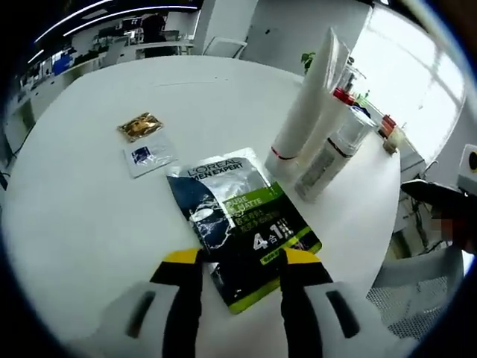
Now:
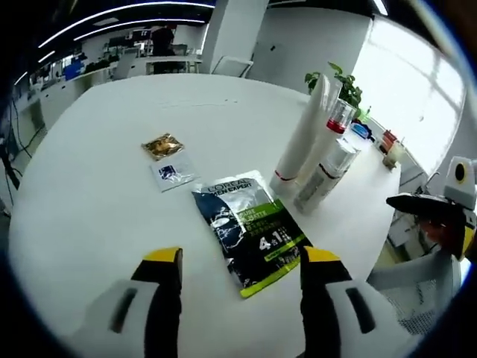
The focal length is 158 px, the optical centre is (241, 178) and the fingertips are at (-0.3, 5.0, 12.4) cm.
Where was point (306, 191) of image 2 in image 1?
[311, 173]
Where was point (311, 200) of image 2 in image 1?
[317, 184]
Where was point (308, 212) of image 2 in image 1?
[311, 199]
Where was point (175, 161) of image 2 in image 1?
[151, 142]
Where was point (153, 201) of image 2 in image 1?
[124, 190]
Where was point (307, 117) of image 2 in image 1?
[311, 85]
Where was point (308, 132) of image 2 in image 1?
[312, 103]
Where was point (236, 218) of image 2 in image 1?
[222, 209]
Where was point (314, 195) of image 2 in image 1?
[321, 178]
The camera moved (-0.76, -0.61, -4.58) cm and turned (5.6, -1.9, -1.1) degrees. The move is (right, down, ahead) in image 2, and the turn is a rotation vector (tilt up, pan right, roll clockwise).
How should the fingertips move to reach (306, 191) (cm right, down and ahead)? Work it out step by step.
Match in image 1: (311, 173)
Lens distortion: small
Without the rotation = (311, 173) rotated by (-5.6, 1.9, 1.1) degrees = (317, 190)
Shift in x = 317 - 306 = 11 px
Pixels from centre = 317 - 241 = 76 px
Depth = (focal length × move right - pixels from centre × move ahead) / shift = (158 × (-0.76) - 76 × (-4.58)) / 11 = (-120.08 - (-348.08)) / 11 = 228 / 11 = 20.7 cm
Right of the camera ≈ 9.1 cm
Down from the camera ≈ 1.8 cm
Offset = (right, down, depth) - fingertips = (9.1, 1.8, 20.7) - (-0.3, 5.0, 12.4) = (9.4, -3.2, 8.3) cm
If I closed now, would that point be between the fingertips? no
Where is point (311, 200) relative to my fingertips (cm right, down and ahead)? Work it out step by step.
Match in image 1: (317, 184)
Lens distortion: small
Without the rotation = (317, 184) rotated by (-5.6, 1.9, 1.1) degrees = (324, 201)
Shift in x = 324 - 311 = 13 px
Pixels from centre = 324 - 241 = 83 px
Depth = (focal length × move right - pixels from centre × move ahead) / shift = (158 × (-0.76) - 83 × (-4.58)) / 13 = (-120.08 - (-380.14)) / 13 = 260.06 / 13 = 20.0 cm
Right of the camera ≈ 9.6 cm
Down from the camera ≈ 3.0 cm
Offset = (right, down, depth) - fingertips = (9.6, 3.0, 20.0) - (-0.3, 5.0, 12.4) = (9.9, -2.0, 7.6) cm
If I closed now, would that point be between the fingertips? no
